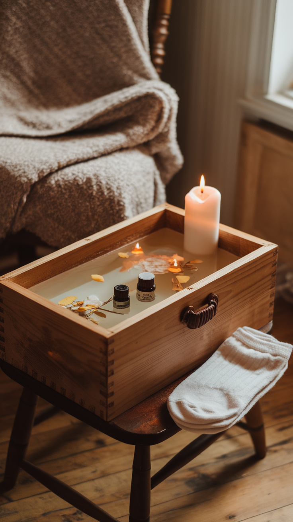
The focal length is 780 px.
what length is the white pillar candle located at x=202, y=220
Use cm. 14.8 centimeters
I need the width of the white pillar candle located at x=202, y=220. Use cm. 6.7 centimeters
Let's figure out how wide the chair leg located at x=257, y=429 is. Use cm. 3.3 centimeters
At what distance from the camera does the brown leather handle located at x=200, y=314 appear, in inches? 52.1 inches
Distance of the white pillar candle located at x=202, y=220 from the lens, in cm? 150.6 centimeters
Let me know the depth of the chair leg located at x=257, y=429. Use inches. 65.9 inches
